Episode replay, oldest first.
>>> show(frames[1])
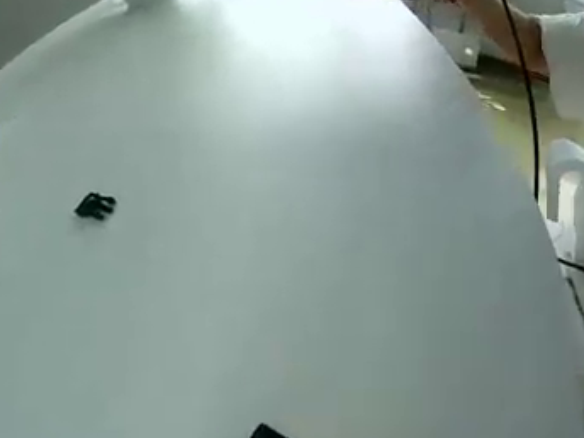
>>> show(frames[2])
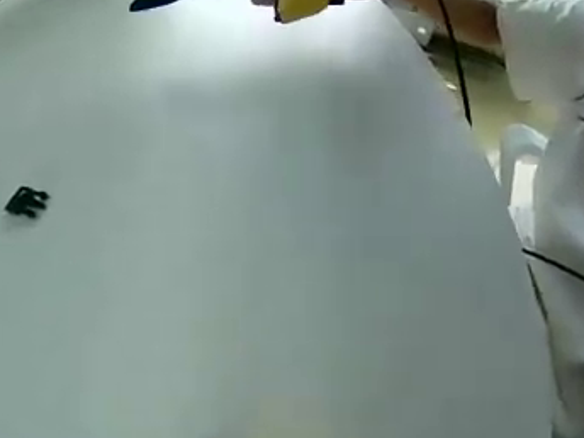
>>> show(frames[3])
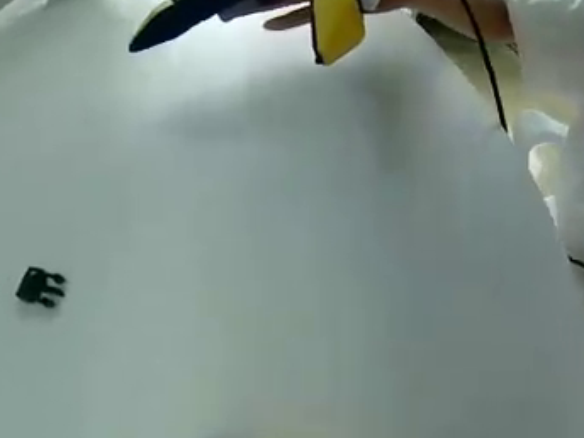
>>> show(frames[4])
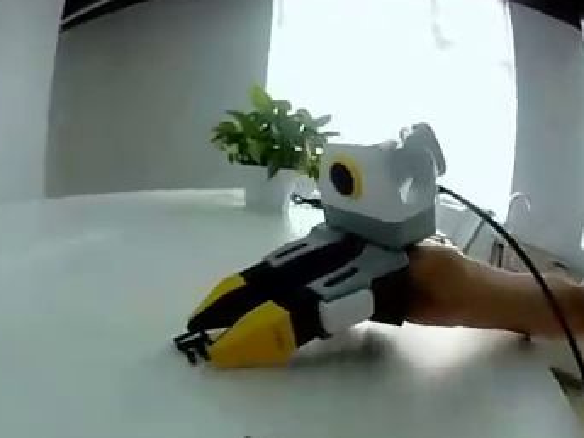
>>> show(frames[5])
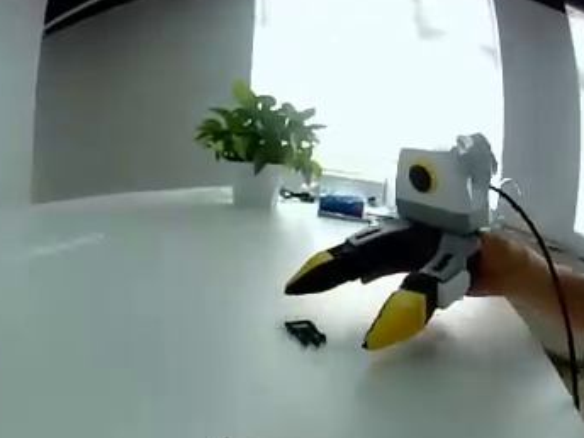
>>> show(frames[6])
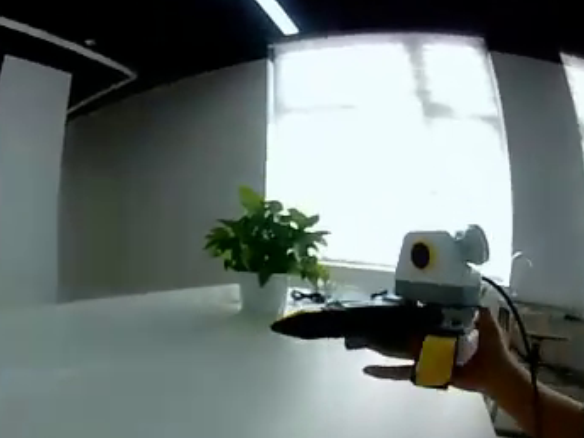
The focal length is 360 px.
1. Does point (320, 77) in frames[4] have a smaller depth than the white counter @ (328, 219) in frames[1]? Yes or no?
No.
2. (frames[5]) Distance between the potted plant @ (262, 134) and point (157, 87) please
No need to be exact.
About 214 cm.
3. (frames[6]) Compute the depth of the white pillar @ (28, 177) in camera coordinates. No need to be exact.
About 244 cm.
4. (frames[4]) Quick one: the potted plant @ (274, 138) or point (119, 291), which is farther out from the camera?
The potted plant @ (274, 138).
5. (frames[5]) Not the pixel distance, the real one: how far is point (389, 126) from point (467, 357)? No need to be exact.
About 225 cm.
